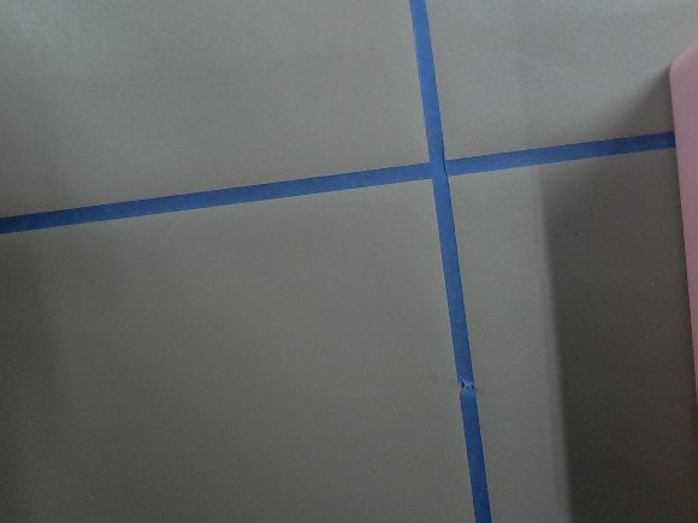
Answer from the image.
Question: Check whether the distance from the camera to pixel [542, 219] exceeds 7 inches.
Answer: yes

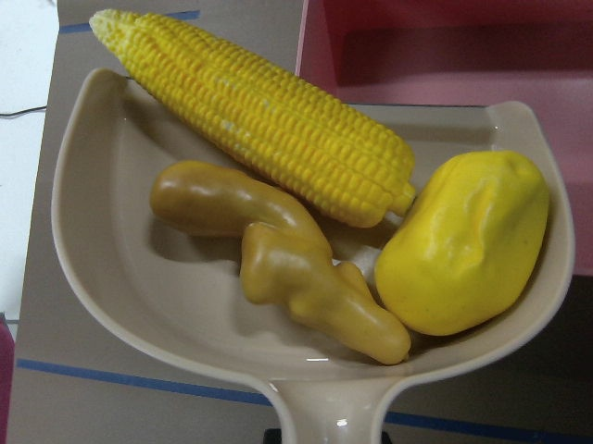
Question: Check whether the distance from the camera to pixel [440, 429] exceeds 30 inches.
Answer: no

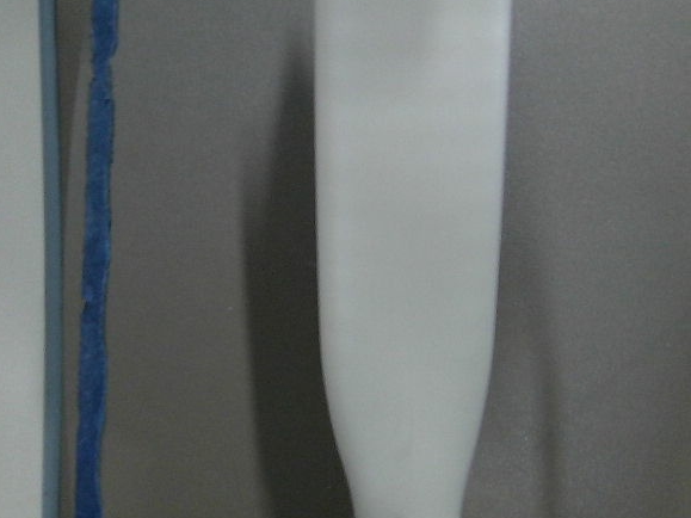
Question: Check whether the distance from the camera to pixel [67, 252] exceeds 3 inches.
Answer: yes

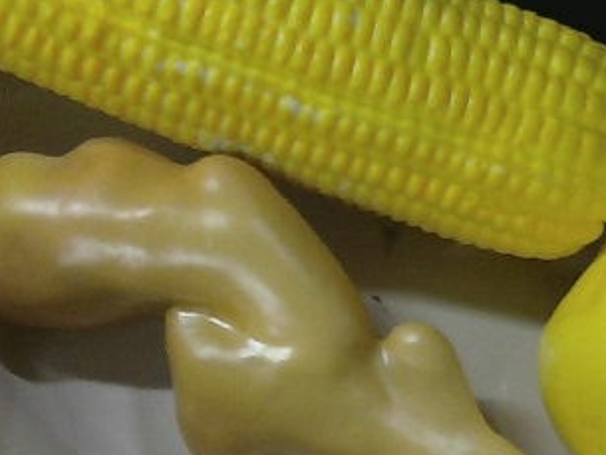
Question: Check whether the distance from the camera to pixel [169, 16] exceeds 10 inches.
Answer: no

